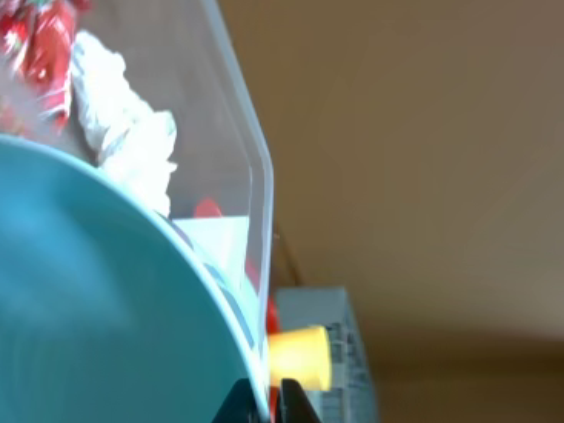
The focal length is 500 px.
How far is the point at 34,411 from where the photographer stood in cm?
12.4

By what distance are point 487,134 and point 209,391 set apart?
0.606 m

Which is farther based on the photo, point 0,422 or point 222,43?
point 222,43

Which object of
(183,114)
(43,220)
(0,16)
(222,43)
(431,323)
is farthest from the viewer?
(431,323)

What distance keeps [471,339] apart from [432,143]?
57.6 cm

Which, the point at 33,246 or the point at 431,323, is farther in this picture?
the point at 431,323

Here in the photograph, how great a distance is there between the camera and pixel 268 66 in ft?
1.880

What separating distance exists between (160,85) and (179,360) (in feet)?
0.851

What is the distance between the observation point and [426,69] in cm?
56.6

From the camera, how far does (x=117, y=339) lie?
0.118 meters

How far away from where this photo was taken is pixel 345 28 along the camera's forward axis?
1.751 ft

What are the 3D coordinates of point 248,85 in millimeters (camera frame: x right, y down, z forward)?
(-40, -148, 592)

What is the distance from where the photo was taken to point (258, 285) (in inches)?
12.65

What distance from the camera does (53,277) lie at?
116 mm

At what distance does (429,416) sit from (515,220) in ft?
1.999

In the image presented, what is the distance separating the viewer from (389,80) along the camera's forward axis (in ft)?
1.902

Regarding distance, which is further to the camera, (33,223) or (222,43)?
(222,43)

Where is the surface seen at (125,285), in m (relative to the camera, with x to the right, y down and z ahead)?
(-0.035, 0.017, 0.111)

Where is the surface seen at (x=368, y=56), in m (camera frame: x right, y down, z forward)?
(0.095, -0.171, 0.558)

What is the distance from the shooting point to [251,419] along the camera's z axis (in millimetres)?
75

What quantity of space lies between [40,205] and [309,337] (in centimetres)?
49.9

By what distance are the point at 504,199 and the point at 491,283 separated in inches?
9.05

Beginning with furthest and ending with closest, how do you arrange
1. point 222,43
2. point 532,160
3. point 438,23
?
point 532,160 → point 438,23 → point 222,43
